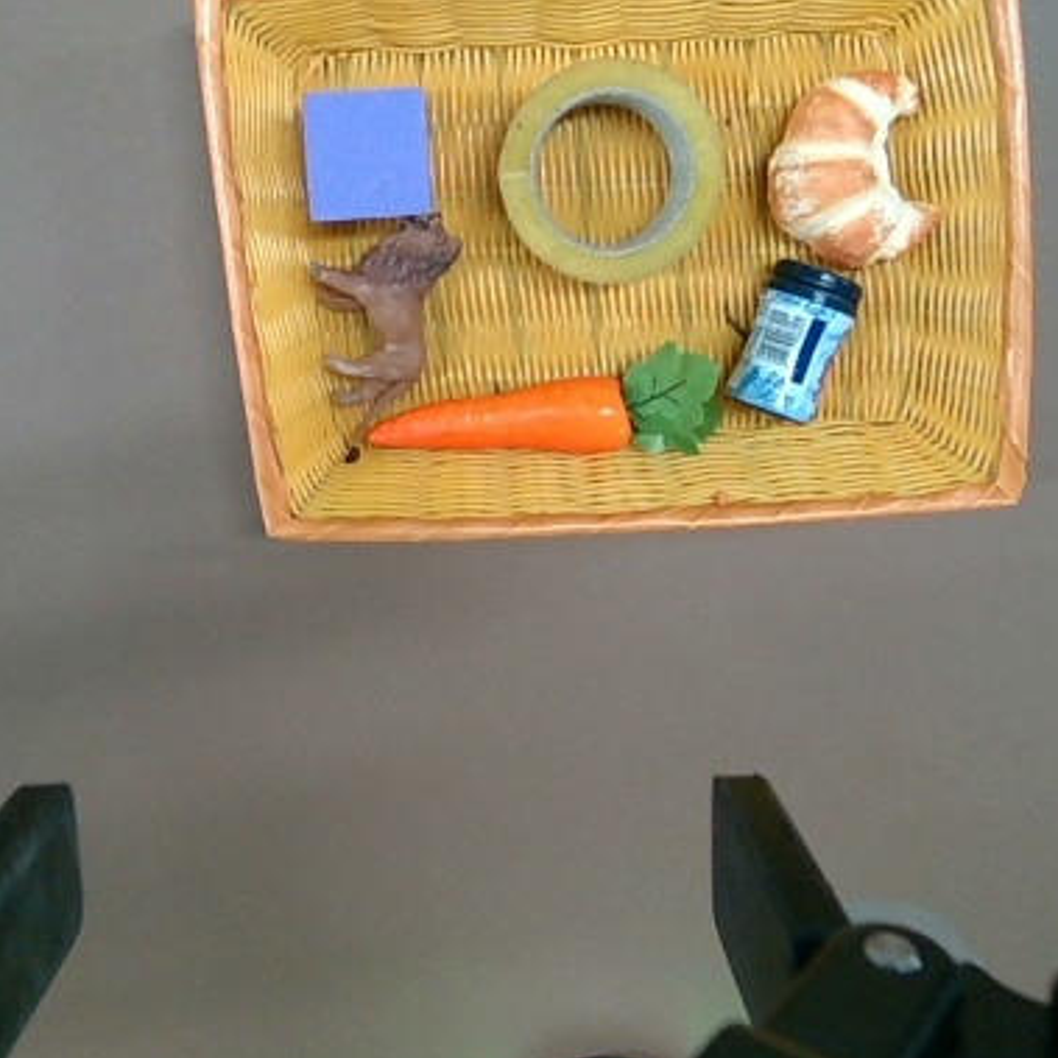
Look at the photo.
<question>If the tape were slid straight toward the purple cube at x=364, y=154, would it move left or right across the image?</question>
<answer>Left.</answer>
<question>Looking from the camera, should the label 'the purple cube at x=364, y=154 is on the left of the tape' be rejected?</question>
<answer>No.</answer>
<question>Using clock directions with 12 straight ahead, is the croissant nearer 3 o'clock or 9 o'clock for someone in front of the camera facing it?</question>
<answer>9 o'clock.</answer>
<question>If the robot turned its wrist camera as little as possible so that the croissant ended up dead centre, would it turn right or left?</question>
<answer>Right.</answer>
